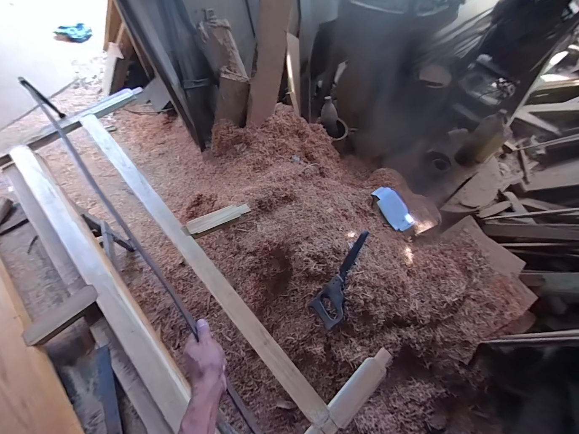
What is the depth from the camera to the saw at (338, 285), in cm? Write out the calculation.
Edges: (369, 233), (313, 309)
Real size parallel to the image plane ≈ 32.4 cm
Size in the image = √((369 − 313)² + (309 − 233)²) = 94 px
Focal length ≈ 250 px
Depth = focal length × real size / size in the image = 250 × 32.4 / 94 = 86.2 cm
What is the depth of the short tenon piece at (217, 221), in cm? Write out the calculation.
Edges: (186, 230), (249, 206)
Real size parallel to the image plane ≈ 21.8 cm
Size in the image = √((249 − 186)² + (230 − 206)²) = 67 px
Depth = focal length × real size / size in the image = 250 × 21.8 / 67 = 81.3 cm
